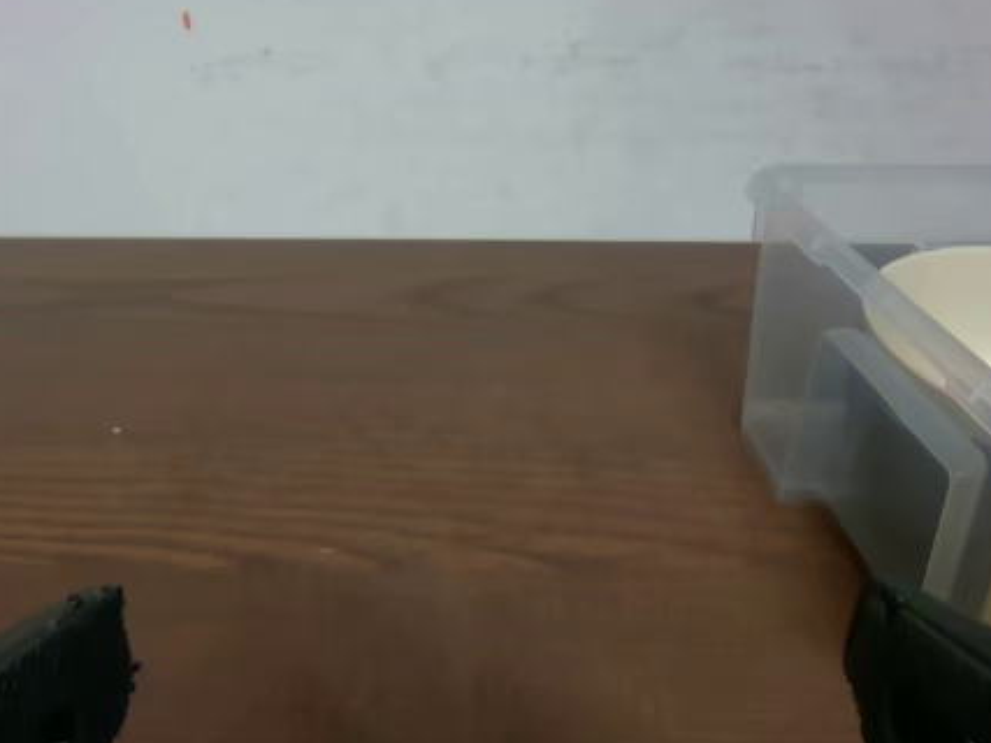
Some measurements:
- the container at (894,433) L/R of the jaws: right
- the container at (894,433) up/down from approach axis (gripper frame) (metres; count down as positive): 0.07
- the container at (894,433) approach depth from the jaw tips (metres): 0.16
